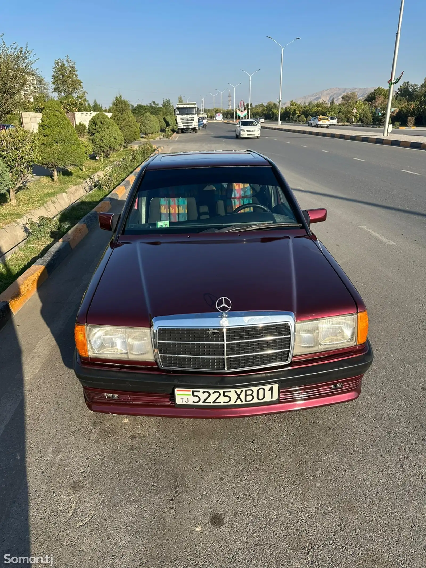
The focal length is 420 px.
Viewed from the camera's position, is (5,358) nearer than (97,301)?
No

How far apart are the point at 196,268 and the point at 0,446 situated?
1.64m

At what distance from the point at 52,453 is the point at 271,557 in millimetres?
1411

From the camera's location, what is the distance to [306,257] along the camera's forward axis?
9.57 ft

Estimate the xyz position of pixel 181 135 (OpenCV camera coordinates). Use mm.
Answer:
(-3181, -14882, 42406)

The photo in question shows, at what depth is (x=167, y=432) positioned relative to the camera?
2727mm

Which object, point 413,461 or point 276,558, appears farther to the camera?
point 413,461

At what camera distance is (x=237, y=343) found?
7.40 feet

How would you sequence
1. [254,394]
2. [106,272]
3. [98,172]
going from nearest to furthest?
1. [254,394]
2. [106,272]
3. [98,172]

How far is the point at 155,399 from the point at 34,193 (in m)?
9.31

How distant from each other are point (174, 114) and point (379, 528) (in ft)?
184

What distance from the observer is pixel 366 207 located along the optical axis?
352 inches

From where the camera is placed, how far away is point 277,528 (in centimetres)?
206

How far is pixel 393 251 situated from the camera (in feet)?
20.0

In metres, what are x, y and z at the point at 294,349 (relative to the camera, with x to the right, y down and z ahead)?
(0.45, 0.36, 2.35)

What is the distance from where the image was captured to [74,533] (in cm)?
205

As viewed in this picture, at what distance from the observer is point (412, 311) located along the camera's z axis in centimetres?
423

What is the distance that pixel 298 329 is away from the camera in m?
2.31

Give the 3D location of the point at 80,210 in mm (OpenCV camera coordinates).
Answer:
(-2852, -1579, 9148)

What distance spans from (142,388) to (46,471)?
75 cm

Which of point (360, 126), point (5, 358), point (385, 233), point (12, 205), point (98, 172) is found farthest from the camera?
point (360, 126)

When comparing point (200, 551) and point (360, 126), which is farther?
point (360, 126)

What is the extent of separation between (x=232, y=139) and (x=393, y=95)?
51116mm
